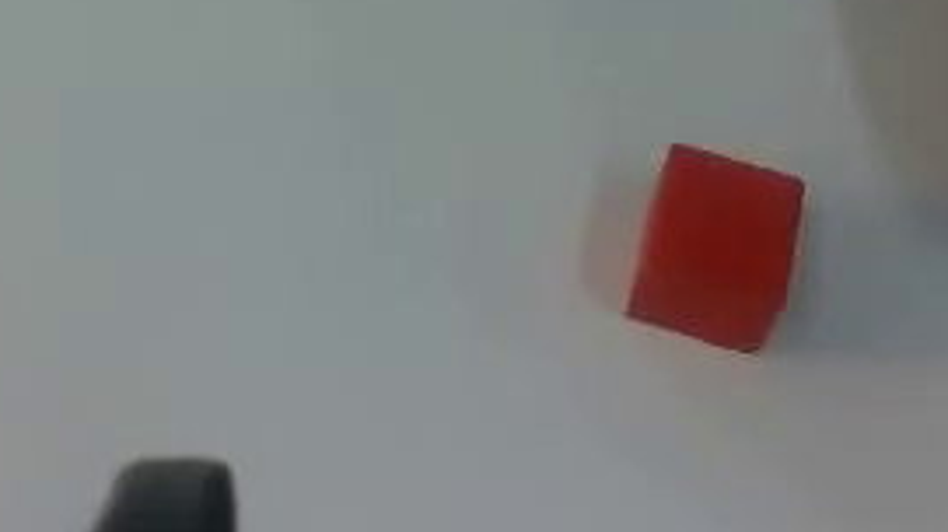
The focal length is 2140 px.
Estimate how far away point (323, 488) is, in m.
0.433
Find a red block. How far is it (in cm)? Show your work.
Pixel: (722, 218)
Edge pixels: (695, 335), (743, 163)
Size in pixels = √((743 - 695)² + (335 - 163)²) = 179 px
Actual size ≈ 3.8 cm
Depth = focal length × actual size / size in pixels = 2140 × 3.8 / 179 = 45.4 cm
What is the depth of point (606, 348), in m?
0.454
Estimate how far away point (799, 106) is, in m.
0.489
